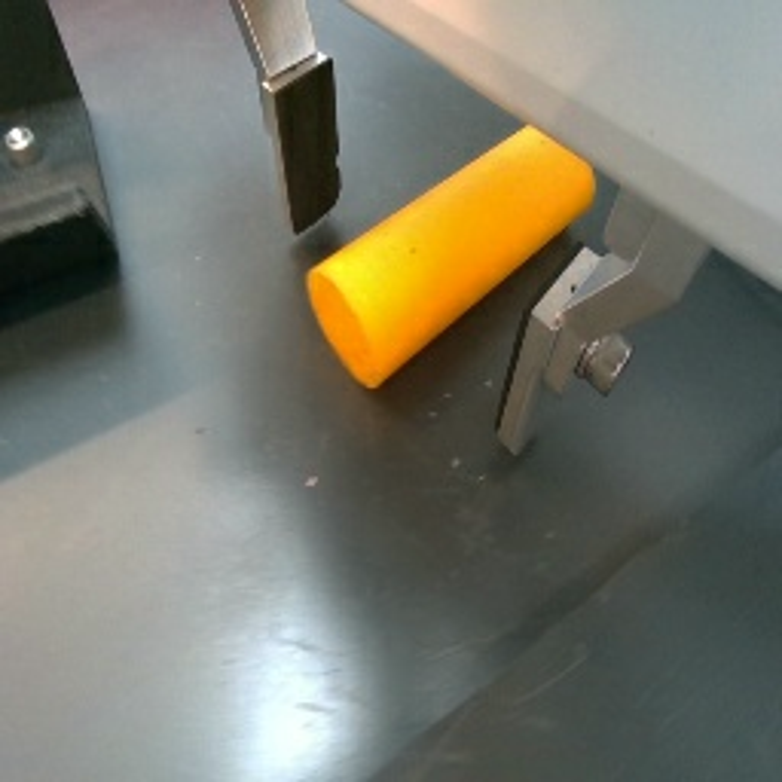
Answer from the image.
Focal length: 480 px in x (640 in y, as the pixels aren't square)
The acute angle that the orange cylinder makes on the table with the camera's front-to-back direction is 49°.
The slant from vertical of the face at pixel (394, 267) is 82°.
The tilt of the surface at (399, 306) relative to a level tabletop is 37°.
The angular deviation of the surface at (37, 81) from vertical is 1°.
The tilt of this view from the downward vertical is 36°.
